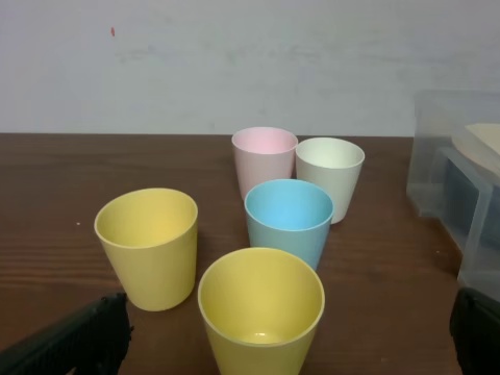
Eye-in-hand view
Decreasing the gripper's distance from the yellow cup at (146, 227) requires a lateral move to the left.
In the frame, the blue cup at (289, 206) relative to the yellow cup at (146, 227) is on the right.
